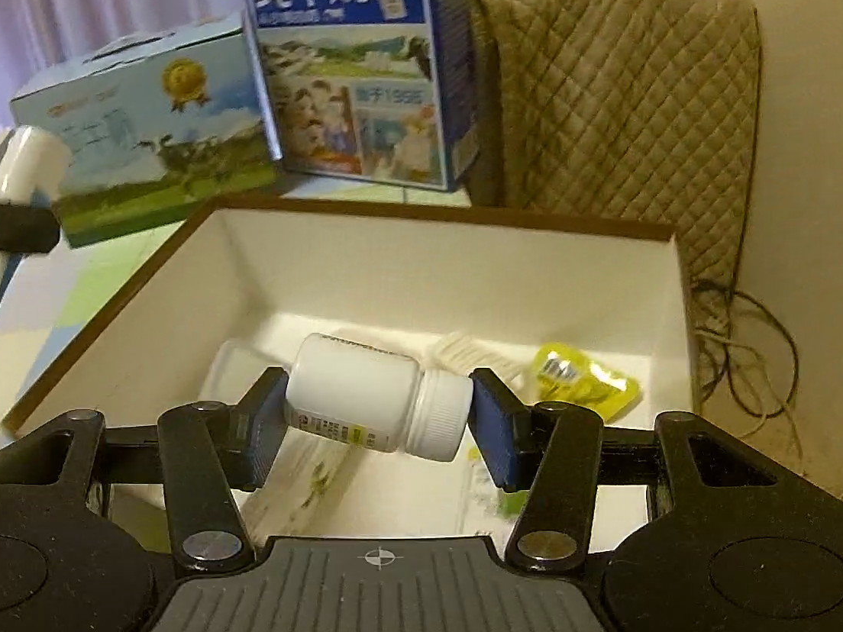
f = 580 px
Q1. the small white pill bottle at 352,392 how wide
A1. approximately 23 millimeters

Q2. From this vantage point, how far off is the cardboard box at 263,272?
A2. approximately 467 millimeters

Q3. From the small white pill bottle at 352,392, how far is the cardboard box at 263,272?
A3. approximately 352 millimeters

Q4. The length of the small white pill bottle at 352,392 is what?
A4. approximately 42 millimeters

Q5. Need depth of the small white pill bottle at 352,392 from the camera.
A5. approximately 127 millimeters

